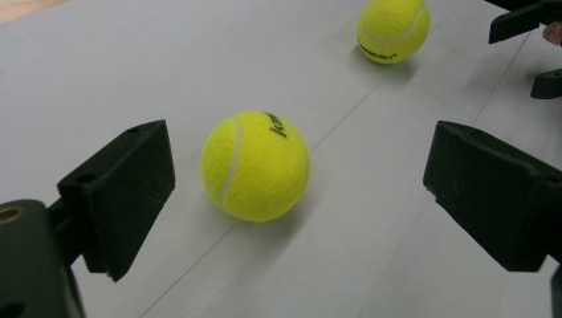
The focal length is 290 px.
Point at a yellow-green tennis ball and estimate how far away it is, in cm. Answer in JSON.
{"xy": [255, 157], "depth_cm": 14.6}
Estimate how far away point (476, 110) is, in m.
0.282
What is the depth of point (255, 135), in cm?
14.9
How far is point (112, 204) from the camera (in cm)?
6.5
